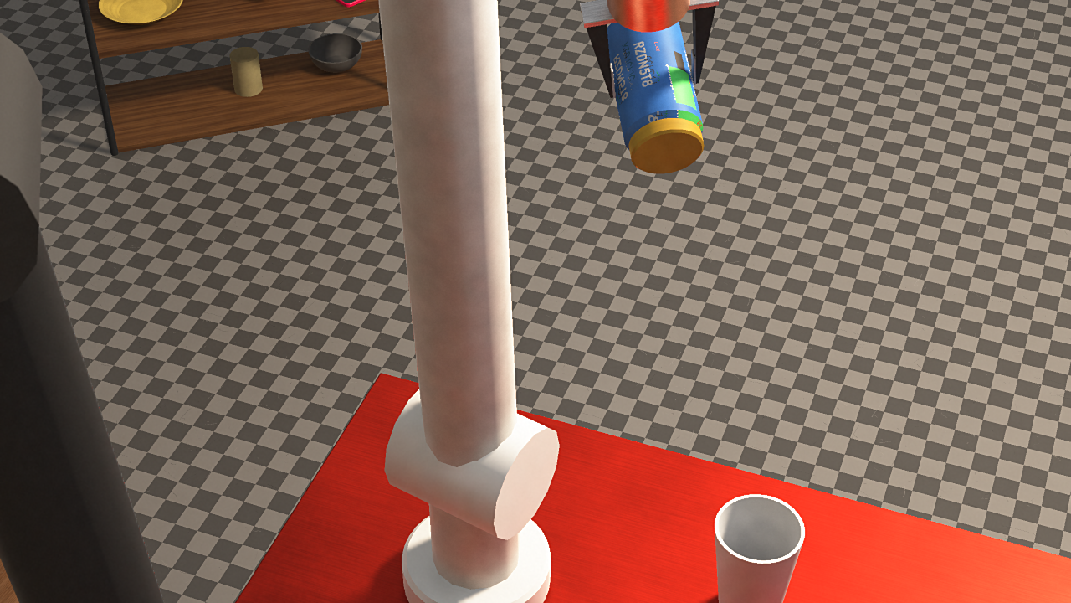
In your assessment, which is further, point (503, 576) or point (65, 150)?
point (65, 150)

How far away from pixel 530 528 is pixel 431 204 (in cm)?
43.8

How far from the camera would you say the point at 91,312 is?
9.162 ft

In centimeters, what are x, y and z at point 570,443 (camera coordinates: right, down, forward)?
(3.3, 13.5, 162.0)

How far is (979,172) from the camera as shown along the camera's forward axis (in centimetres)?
307.2

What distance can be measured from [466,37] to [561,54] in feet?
7.59

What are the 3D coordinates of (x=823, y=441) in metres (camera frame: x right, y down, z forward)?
(0.437, 0.212, 2.576)

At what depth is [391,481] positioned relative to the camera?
1.39 m

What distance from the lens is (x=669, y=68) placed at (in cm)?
141.1

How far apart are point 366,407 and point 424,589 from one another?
10.33 inches

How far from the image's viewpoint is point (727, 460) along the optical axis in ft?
8.36

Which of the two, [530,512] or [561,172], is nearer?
[530,512]

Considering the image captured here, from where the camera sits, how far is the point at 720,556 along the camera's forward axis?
55.35 inches

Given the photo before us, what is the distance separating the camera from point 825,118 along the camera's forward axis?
3195mm

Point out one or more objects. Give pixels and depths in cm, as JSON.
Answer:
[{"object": "jar", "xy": [655, 98], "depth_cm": 139.3}]

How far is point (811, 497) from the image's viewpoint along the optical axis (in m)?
1.57

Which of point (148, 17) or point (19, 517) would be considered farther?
point (148, 17)

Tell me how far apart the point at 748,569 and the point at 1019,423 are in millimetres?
1344
